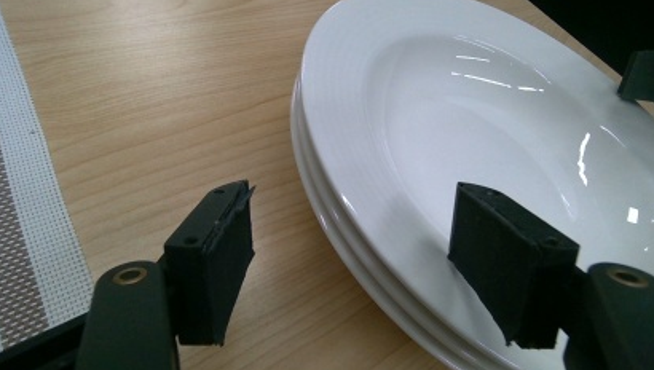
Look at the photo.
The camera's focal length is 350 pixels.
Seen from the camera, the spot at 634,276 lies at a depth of 0.06 m.
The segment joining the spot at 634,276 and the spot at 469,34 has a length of 0.17 m.
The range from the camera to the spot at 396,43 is 0.18 m.
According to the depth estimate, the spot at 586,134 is 0.20 m from the camera.
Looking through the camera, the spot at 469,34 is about 0.20 m away.
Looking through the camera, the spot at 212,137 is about 0.17 m away.
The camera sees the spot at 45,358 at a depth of 0.06 m.
